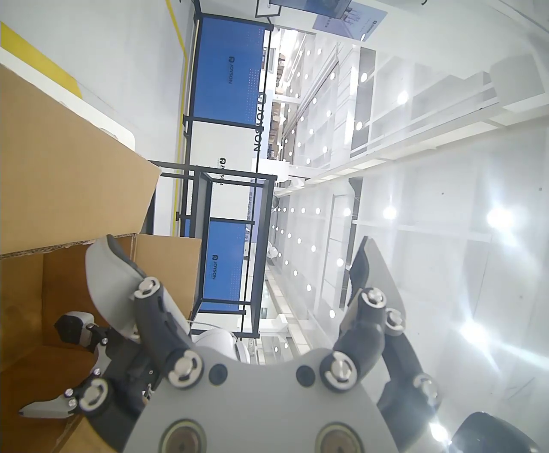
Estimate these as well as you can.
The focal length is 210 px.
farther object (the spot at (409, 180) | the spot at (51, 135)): the spot at (409, 180)
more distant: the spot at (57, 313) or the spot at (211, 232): the spot at (211, 232)
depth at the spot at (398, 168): 4.18 m
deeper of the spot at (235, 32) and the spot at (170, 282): the spot at (235, 32)
